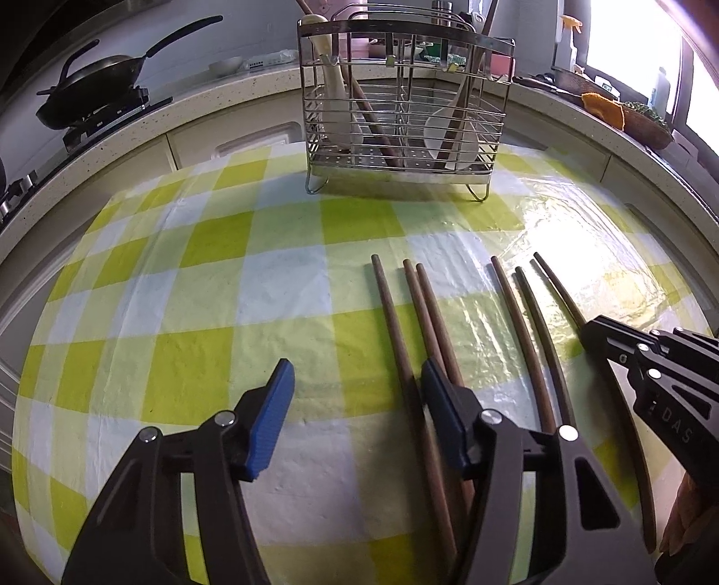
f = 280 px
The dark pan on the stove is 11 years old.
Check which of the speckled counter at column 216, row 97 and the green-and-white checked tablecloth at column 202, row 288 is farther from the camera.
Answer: the speckled counter
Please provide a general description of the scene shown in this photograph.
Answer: The photograph shows a kitchen with a table covered in a green-and-white checked cloth, on which several thin brown sticks and a metal wire rack of utensils are placed. A light speckled counter runs behind the table, with a dark pan on a stove to the left and a bright window to the right. Black gripper parts are visible in the foreground.
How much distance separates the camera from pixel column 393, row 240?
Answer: approx. 8 inches
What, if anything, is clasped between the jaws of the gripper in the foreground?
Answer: Nothing; the jaws are open.
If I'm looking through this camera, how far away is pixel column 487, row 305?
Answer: approx. 6 inches
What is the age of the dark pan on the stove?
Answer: The dark pan on the stove is 11 years old.
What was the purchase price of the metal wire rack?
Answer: The photograph cannot show this.
